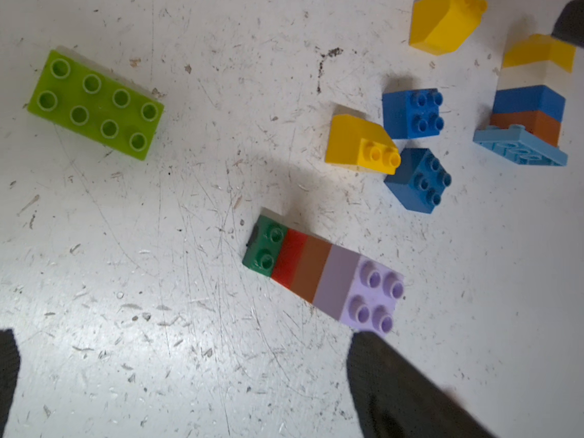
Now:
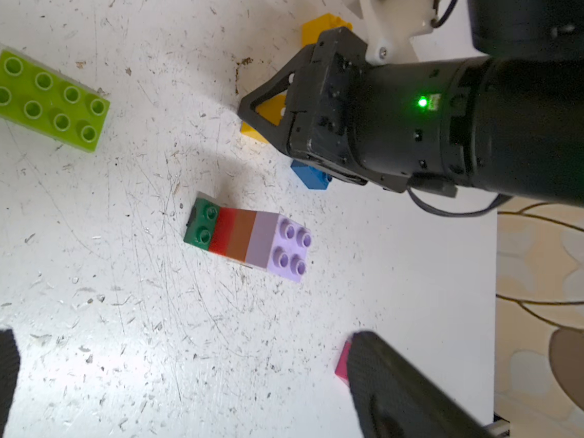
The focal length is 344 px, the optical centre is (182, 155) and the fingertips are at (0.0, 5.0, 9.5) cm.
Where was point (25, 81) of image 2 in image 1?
[72, 85]
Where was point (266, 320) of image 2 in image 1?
[338, 360]
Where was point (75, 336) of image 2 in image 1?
[118, 353]
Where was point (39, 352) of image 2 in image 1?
[80, 365]
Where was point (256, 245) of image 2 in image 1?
[328, 285]
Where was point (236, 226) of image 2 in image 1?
[305, 255]
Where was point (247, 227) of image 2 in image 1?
[319, 260]
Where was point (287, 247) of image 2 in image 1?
[370, 297]
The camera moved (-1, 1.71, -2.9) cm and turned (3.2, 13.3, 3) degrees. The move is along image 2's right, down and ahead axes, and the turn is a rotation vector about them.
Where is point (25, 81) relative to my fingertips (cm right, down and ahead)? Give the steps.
Same point in image 1: (72, 85)
Lens distortion: small
Corrected for the turn = (72, 85) rotated by (-3.2, -13.3, -3) degrees = (-27, 107)
Shift in x = -27 - 25 = -52 px
Pixels from centre = -27 - 182 = -209 px
Depth = (focal length * move right - pixels from centre * move ahead) / shift = (344 * (-1) - (-209) * (-2.9)) / (-52) = (-344 - 606.1) / (-52) = -950.1 / (-52) = 18.3 cm
Right of the camera ~ -8.4 cm
Down from the camera ~ -3.7 cm
Offset = (right, down, depth) - fingertips = (-8.4, -3.7, 18.3) - (0.0, 5.0, 9.5) = (-8.4, -8.7, 8.8) cm
If I closed now, would that point be between the fingertips? no
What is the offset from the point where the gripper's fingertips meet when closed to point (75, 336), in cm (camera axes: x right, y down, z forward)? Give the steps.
Same point in image 1: (118, 353)
Lens distortion: small
Corrected for the turn = (118, 353) rotated by (-3.2, -13.3, -3) degrees = (38, 401)
Shift in y = 401 - 336 = 65 px
Pixels from centre = 401 - 155 = 246 px
Depth = (focal length * move down - pixels from centre * move ahead) / shift = (344 * 1.71 - 246 * (-2.9)) / 65 = (588.24 - (-713.4)) / 65 = 1301.64 / 65 = 20.0 cm
Right of the camera ~ -6.2 cm
Down from the camera ~ 9.8 cm
Offset = (right, down, depth) - fingertips = (-6.2, 9.8, 20.0) - (0.0, 5.0, 9.5) = (-6.2, 4.8, 10.5) cm
If I closed now, would that point be between the fingertips? no
